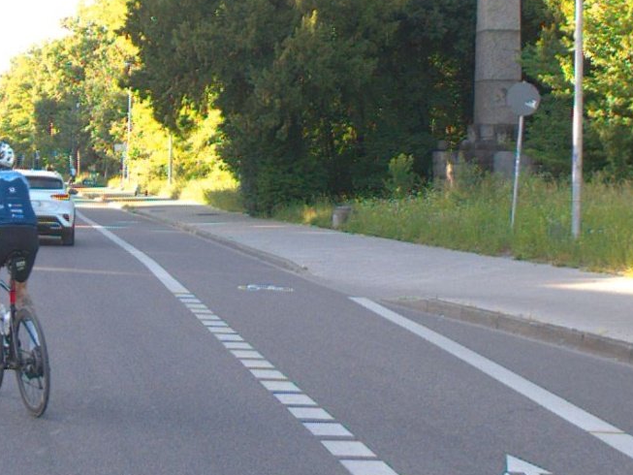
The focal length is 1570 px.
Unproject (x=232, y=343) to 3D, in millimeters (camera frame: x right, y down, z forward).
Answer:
(-794, 949, 14829)

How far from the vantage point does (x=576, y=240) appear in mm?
26630

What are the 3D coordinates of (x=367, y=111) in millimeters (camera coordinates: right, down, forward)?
(1493, -3532, 46650)

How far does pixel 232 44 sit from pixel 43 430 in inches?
1406

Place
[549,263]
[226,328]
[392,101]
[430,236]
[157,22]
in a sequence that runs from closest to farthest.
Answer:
1. [226,328]
2. [549,263]
3. [430,236]
4. [157,22]
5. [392,101]

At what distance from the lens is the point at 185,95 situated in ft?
152

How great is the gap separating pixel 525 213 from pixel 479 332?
13347 millimetres

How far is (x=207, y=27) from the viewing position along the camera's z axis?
44.7 metres

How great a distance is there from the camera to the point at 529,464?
901 centimetres

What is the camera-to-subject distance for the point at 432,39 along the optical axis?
49.6 meters

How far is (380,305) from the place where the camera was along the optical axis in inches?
782

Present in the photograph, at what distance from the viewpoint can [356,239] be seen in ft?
112

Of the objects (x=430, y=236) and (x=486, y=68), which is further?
(x=486, y=68)

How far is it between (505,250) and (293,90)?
1581 centimetres

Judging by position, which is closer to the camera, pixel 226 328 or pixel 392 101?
pixel 226 328

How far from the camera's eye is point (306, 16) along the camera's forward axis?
4387 centimetres

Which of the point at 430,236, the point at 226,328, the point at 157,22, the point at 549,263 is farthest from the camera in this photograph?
the point at 157,22

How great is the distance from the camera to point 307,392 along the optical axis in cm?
1162

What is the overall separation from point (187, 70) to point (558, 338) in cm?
3085

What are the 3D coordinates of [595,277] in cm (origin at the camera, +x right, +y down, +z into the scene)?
(396, 54, 2339)

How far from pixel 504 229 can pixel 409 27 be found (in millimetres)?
20088

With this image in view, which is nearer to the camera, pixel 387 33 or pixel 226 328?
pixel 226 328

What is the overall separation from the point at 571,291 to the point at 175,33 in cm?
2551
